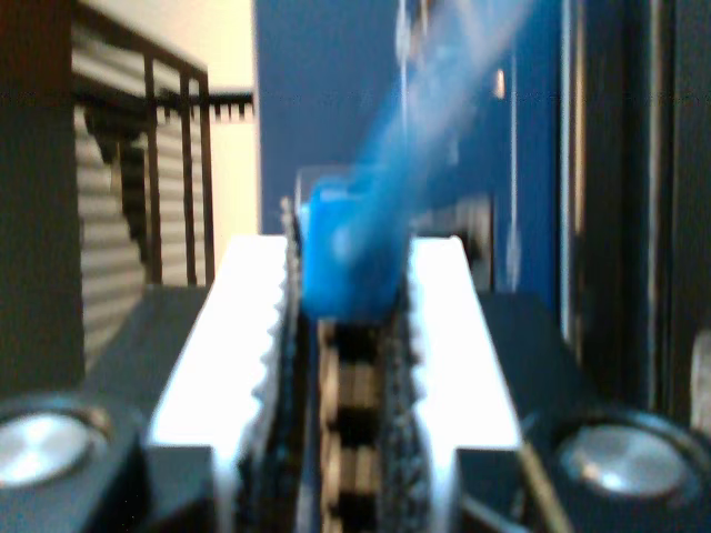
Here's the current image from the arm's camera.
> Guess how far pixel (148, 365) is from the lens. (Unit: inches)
~3.0 in.
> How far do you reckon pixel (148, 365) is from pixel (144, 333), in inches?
~0.3 in.
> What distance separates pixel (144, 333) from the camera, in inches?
~3.3 in.
